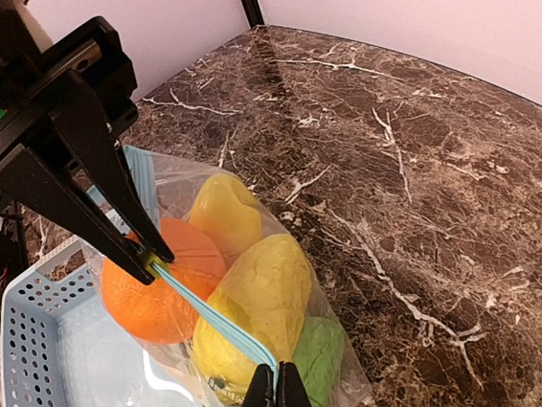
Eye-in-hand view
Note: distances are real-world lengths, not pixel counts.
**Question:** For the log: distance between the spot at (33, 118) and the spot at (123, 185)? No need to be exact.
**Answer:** Close to 0.05 meters.

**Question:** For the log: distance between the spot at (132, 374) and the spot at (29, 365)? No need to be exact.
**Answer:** Close to 0.12 meters.

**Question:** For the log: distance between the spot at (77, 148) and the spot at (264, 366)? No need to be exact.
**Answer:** Close to 0.10 meters.

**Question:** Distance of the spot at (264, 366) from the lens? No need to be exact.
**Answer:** The camera is 0.09 meters from the spot at (264, 366).

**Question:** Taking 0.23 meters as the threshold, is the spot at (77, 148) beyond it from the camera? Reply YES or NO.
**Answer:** NO

